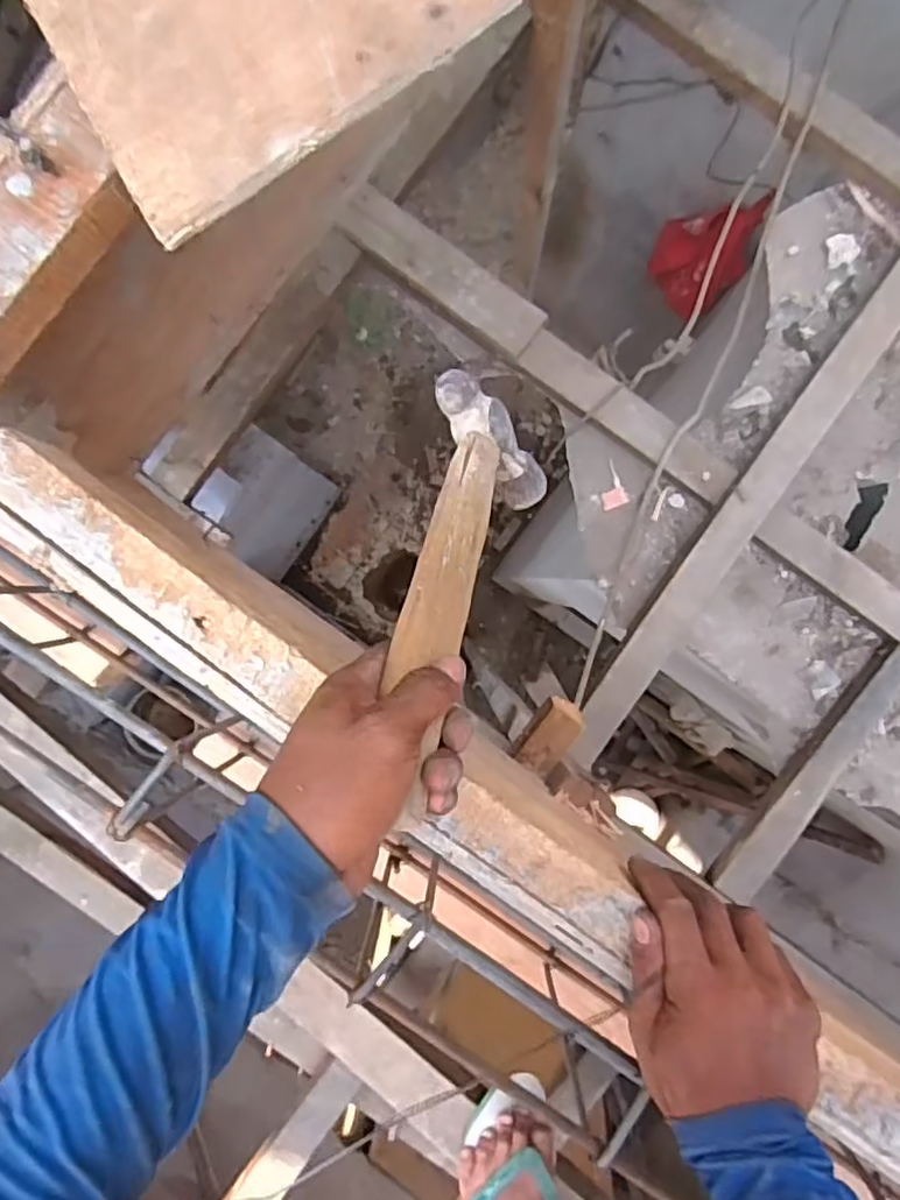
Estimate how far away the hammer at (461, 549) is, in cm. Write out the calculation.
Edges: (450, 368), (390, 691)
Physical size parallel to the image plane: about 18.5 cm
Size in pixels = sqrt((450 - 390)^2 + (691 - 368)^2) = 329 px
Focal length: about 730 px
Depth = focal length * physical size / size in pixels = 730 * 18.5 / 329 = 41.0 cm
